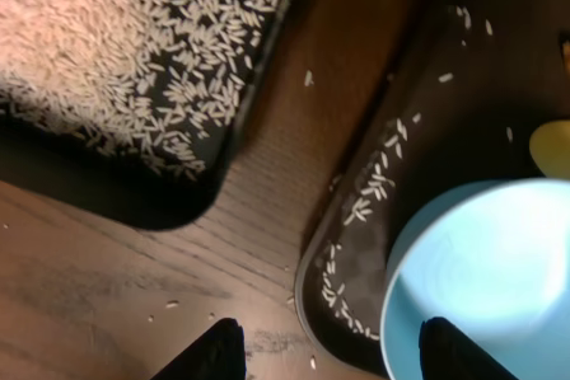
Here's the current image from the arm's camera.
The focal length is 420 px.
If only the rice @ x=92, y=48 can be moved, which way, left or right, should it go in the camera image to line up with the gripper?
right

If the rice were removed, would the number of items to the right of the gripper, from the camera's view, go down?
no

